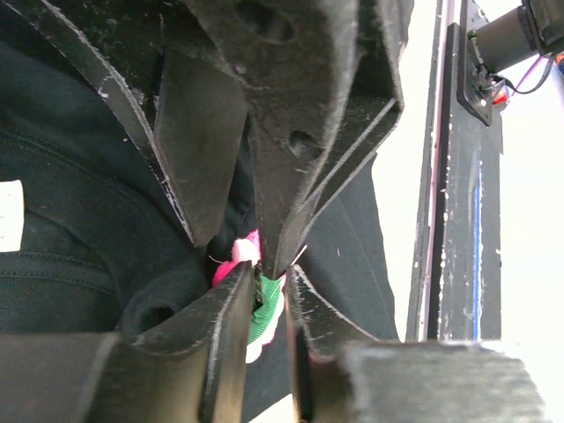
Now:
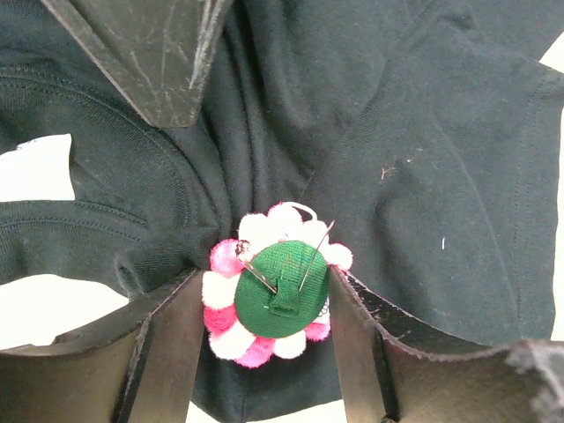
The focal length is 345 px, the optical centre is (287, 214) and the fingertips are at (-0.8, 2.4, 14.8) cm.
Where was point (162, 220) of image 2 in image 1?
[124, 262]
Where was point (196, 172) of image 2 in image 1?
[161, 212]
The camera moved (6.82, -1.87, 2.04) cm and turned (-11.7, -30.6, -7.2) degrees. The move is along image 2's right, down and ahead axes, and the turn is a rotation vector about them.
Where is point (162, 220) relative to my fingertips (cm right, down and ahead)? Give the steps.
Same point in image 1: (124, 262)
Lens distortion: small
Corrected for the turn = (124, 262) rotated by (11.7, 30.6, 7.2) degrees = (319, 181)
Disparity in x = 319 - 162 = 157 px
Pixels from centre = 319 - 287 = 32 px
Depth = (focal length · move right - pixels from centre · move ahead) / disparity = (345 · 6.82 - 32 · 2.04) / 157 = (2352.9 - 65.28) / 157 = 2287.62 / 157 = 14.6 cm
Right of the camera = (x - centre x) · depth / focal length = (162 - 287) · 14.6 / 345 = -5.3 cm
Down from the camera = (y - centre y) · depth / focal length = (220 - 214) · 14.6 / 345 = 0.3 cm
Offset = (right, down, depth) - fingertips = (-5.3, 0.3, 14.6) - (-0.8, 2.4, 14.8) = (-4.5, -2.1, -0.2) cm
Is that point where the fingertips would close? maybe
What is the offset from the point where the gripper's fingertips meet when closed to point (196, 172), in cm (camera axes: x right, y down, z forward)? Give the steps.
Same point in image 1: (161, 212)
Lens distortion: small
Corrected for the turn = (161, 212) rotated by (11.7, 30.6, 7.2) degrees = (356, 137)
Disparity in x = 356 - 196 = 160 px
Pixels from centre = 356 - 287 = 69 px
Depth = (focal length · move right - pixels from centre · move ahead) / disparity = (345 · 6.82 - 69 · 2.04) / 160 = (2352.9 - 140.76) / 160 = 2212.14 / 160 = 13.8 cm
Right of the camera = (x - centre x) · depth / focal length = (196 - 287) · 13.8 / 345 = -3.6 cm
Down from the camera = (y - centre y) · depth / focal length = (172 - 214) · 13.8 / 345 = -1.7 cm
Offset = (right, down, depth) - fingertips = (-3.6, -1.7, 13.8) - (-0.8, 2.4, 14.8) = (-2.8, -4.1, -1.0) cm
Is that point where the fingertips would close? no
